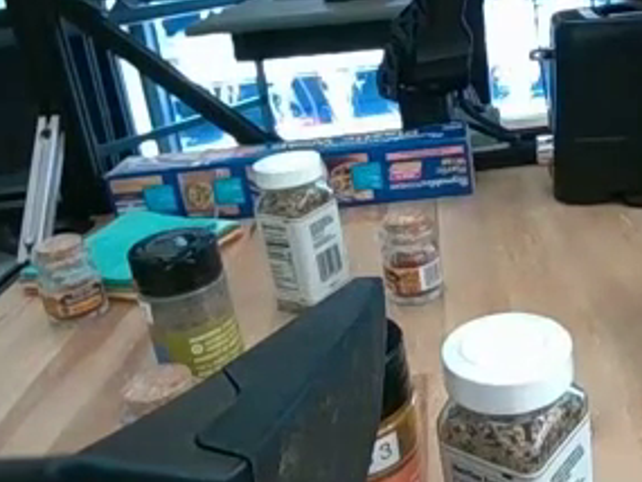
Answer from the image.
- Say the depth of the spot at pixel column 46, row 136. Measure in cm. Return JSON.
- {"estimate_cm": 77.5}
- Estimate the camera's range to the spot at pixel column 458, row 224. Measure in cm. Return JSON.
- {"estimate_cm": 62.5}
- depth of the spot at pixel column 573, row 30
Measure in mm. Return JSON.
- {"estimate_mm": 572}
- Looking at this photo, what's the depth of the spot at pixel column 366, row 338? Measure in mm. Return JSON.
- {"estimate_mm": 92}
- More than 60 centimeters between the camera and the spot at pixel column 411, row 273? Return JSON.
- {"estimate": false}
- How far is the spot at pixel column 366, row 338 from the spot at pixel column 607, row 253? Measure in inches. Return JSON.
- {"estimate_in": 18.8}
